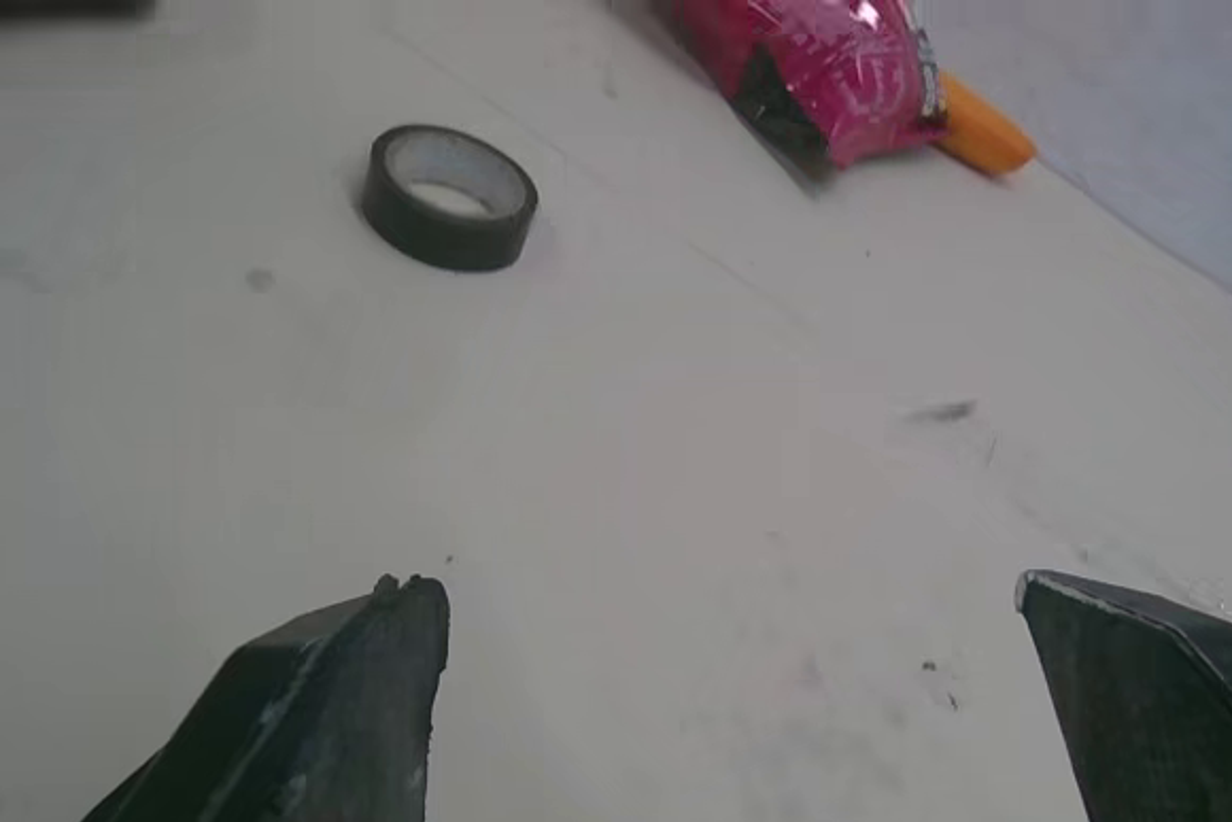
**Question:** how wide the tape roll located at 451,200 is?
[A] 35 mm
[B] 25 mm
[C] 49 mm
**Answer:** [C] 49 mm

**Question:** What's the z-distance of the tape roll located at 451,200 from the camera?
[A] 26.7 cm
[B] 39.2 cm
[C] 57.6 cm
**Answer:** [A] 26.7 cm

